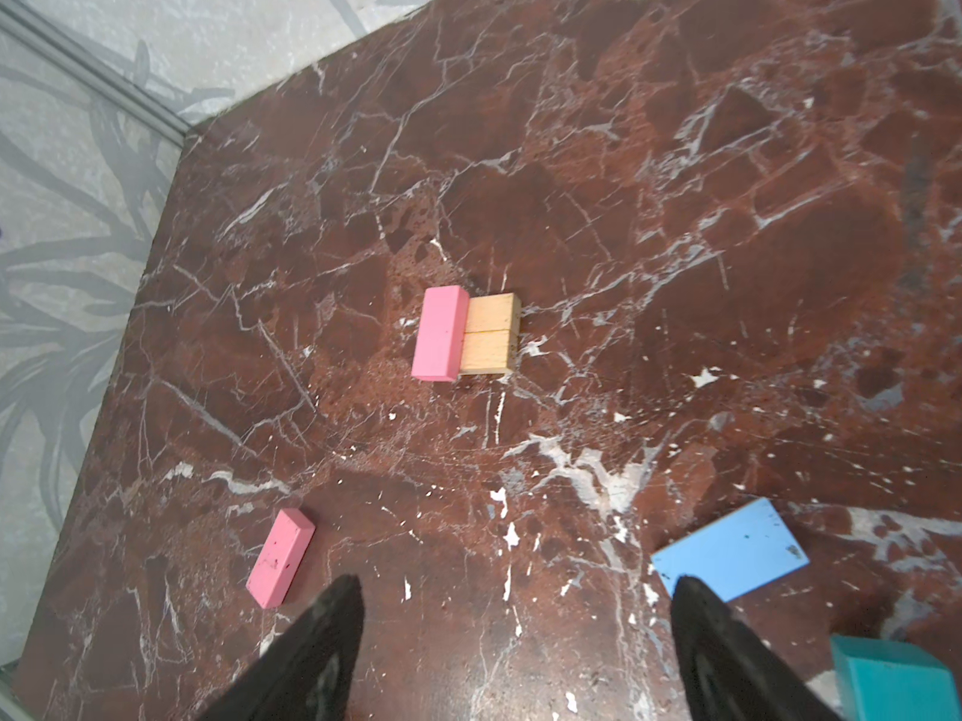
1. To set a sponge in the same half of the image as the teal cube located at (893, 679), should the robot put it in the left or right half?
right
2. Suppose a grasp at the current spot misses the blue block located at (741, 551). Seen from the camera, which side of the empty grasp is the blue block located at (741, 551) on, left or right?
right
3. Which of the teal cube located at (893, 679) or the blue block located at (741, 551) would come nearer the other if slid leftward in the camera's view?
the teal cube
